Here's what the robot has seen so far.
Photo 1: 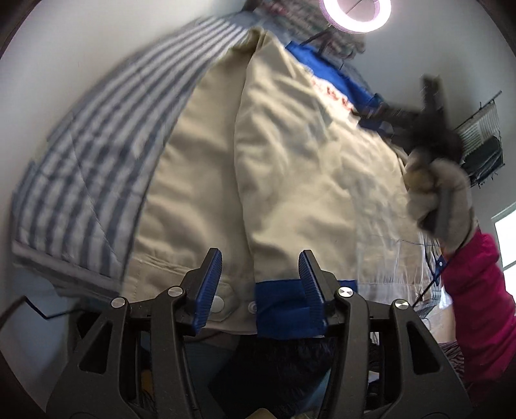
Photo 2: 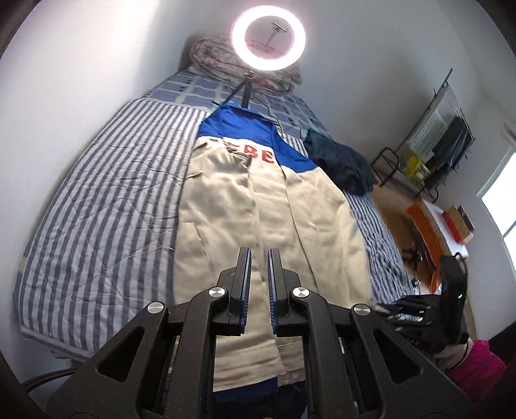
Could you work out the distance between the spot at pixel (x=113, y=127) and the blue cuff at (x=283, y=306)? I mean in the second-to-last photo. 25.4 cm
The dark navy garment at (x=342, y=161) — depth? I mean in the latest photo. 65.2 cm
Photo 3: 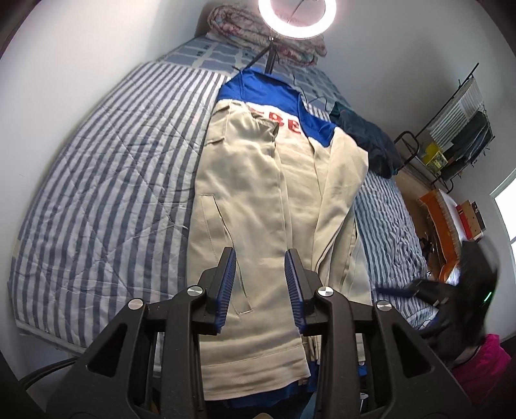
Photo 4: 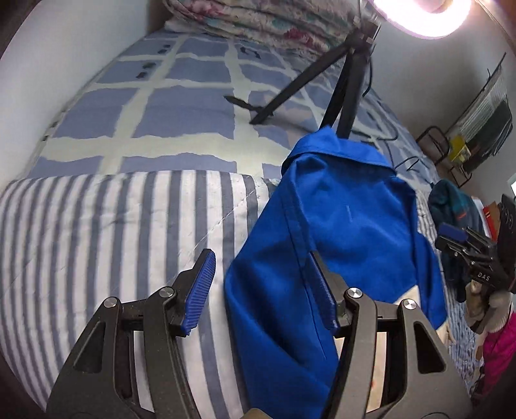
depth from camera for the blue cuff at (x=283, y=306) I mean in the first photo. 14.3 cm
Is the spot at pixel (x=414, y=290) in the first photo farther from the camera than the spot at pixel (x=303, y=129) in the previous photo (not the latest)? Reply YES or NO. NO
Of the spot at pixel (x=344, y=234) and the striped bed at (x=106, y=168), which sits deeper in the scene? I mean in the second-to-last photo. the spot at pixel (x=344, y=234)
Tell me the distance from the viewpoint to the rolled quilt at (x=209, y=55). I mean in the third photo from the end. 91.9 cm
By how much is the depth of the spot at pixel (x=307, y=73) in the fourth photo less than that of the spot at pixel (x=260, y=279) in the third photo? 5.4 cm
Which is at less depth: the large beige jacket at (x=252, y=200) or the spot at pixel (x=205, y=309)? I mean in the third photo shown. the spot at pixel (x=205, y=309)
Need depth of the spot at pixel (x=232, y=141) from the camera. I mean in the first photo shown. 22.9 cm
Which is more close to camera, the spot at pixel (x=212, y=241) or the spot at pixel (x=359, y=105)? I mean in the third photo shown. the spot at pixel (x=212, y=241)
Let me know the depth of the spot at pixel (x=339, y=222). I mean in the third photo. 35.2 cm
